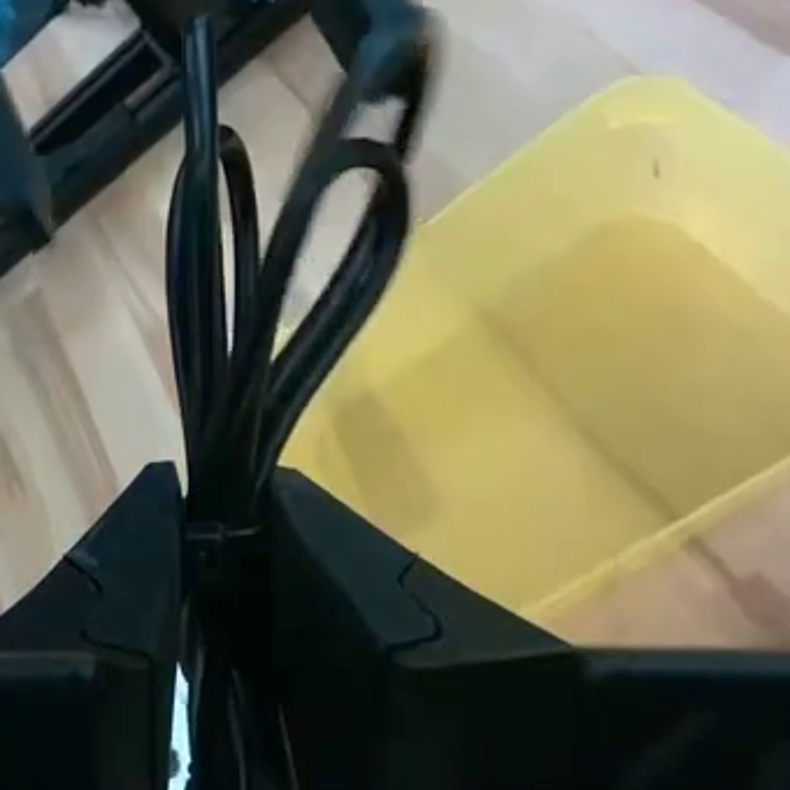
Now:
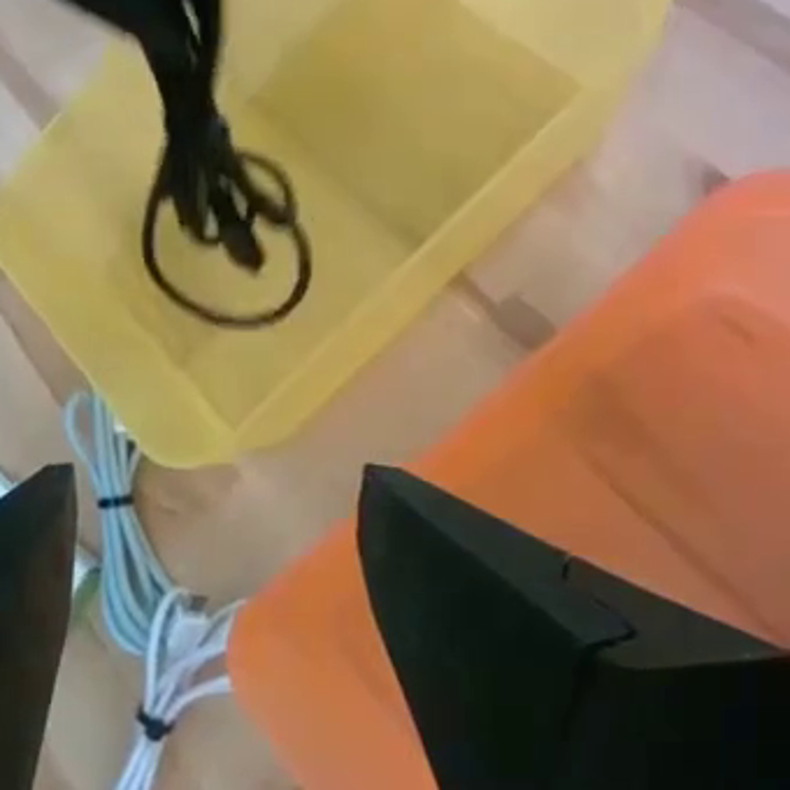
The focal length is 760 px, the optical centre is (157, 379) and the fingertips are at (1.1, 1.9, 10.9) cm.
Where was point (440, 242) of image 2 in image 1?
[693, 520]
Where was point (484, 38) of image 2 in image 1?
[748, 308]
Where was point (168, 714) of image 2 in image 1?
out of view
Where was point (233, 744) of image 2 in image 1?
out of view
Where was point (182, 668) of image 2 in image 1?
out of view
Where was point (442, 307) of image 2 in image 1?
[676, 567]
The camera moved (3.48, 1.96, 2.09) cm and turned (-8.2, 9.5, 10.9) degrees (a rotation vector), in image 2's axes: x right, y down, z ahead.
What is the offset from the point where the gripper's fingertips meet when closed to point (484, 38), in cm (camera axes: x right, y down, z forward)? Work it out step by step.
Same point in image 1: (748, 308)
Lens distortion: small
Without the rotation = (748, 308) rotated by (8.2, -9.5, -10.9) degrees = (551, 117)
Disparity in y = 117 - 38 = 79 px
Pixels from centre = 117 - 379 = -262 px
Depth = (focal length * move down - pixels from centre * move ahead) / disparity = (760 * 1.96 - (-262) * 2.09) / 79 = (1489.6 - (-547.58)) / 79 = 2037.18 / 79 = 25.8 cm
Right of the camera ≈ 11.3 cm
Down from the camera ≈ -11.7 cm
Offset = (right, down, depth) - fingertips = (11.3, -11.7, 25.8) - (1.1, 1.9, 10.9) = (10.2, -13.6, 14.9) cm
Is that point where the fingertips would close? no
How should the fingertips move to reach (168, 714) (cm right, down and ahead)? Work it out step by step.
Same point in image 1: out of view, so can't triangulate
Depth ≈ 27.5 cm
Right of the camera = (x - centre x) * depth / focal length = (168 - 157) * 27.5 / 760 = 0.4 cm
Down from the camera = (y - centre y) * depth / focal length = (714 - 379) * 27.5 / 760 = 12.1 cm
Offset = (right, down, depth) - fingertips = (0.4, 12.1, 27.5) - (1.1, 1.9, 10.9) = (-0.7, 10.2, 16.6) cm
Is that point where the fingertips would close? no
